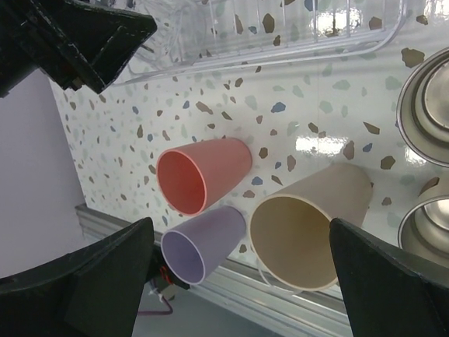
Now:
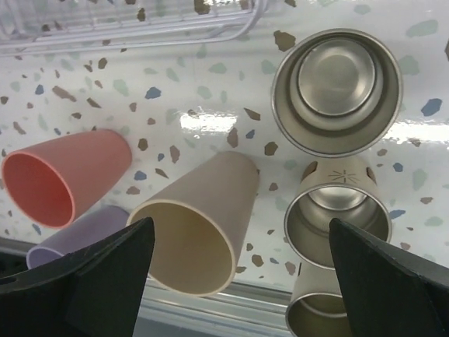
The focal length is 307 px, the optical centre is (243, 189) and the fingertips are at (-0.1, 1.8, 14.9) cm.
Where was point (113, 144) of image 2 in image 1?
[238, 150]
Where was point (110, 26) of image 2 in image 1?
[251, 51]
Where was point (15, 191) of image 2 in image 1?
[163, 181]
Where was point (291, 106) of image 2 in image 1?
[416, 119]
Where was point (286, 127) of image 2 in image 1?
[410, 137]
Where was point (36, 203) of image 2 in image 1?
[175, 193]
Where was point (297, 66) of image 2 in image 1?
[425, 81]
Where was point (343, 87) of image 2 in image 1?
out of view
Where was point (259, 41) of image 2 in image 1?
[386, 59]
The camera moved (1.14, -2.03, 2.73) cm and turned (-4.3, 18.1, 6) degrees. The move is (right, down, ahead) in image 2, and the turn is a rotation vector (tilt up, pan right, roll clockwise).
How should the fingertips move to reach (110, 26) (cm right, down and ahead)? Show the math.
Same point in image 1: (251, 51)
Lens distortion: small
With the camera's turn undone = (251, 51) rotated by (4.3, -18.1, -6) degrees = (132, 19)
Shift in x = 132 - 110 = 22 px
Pixels from centre = 132 - 243 = -111 px
Depth = (focal length * move right - pixels from centre * move ahead) / shift = (307 * 1.14 - (-111) * 2.73) / 22 = (349.98 - (-303.03)) / 22 = 653.01 / 22 = 29.7 cm
Right of the camera ≈ -13.1 cm
Down from the camera ≈ -16.0 cm
Offset = (right, down, depth) - fingertips = (-13.1, -16.0, 29.7) - (-0.1, 1.8, 14.9) = (-13.0, -17.8, 14.8) cm
Would the fingertips close on that exact spot? no
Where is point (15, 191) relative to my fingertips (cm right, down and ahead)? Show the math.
Same point in image 1: (163, 181)
Lens distortion: too large to triangulate
Depth ≈ 28.2 cm
Right of the camera ≈ -21.4 cm
Down from the camera ≈ 0.2 cm
Offset = (right, down, depth) - fingertips = (-21.4, 0.2, 28.2) - (-0.1, 1.8, 14.9) = (-21.3, -1.6, 13.3) cm
Would the fingertips close on that exact spot? no
